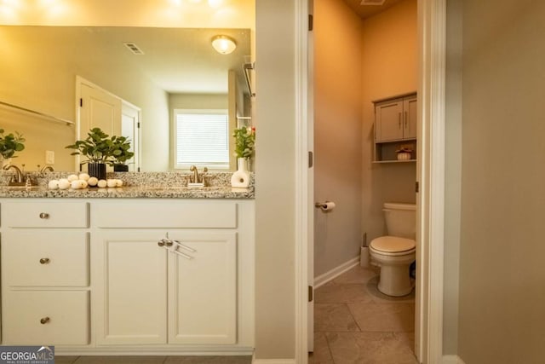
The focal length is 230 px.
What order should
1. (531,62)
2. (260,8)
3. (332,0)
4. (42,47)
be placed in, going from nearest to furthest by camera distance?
(531,62)
(260,8)
(42,47)
(332,0)

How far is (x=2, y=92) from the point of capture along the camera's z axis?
170 cm

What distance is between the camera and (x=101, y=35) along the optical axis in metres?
1.74

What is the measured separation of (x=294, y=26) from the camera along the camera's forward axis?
116cm

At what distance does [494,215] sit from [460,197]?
20cm

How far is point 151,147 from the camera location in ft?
5.82

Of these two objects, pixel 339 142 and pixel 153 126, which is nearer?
pixel 153 126

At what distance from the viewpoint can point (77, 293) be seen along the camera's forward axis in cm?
123

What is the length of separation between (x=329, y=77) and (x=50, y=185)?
7.72 feet

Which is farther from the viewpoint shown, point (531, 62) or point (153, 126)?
point (153, 126)

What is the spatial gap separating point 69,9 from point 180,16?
83 cm

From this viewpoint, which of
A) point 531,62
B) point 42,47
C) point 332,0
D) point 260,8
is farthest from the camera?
point 332,0

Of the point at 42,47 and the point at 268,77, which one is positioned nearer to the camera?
the point at 268,77

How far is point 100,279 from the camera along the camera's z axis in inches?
48.7

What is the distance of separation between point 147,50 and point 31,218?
4.37 ft

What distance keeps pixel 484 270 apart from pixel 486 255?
0.07m

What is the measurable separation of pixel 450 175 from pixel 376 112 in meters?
1.55

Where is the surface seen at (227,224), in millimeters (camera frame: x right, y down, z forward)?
(-237, 225, 1232)

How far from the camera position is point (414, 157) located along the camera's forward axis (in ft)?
7.91

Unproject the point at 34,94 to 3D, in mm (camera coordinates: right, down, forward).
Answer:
(-1780, -656, 1742)

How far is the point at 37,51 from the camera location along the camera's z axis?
1.73 meters

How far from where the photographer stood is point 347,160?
256cm

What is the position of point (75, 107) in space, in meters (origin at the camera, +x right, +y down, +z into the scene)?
(-1.47, -0.55, 1.74)
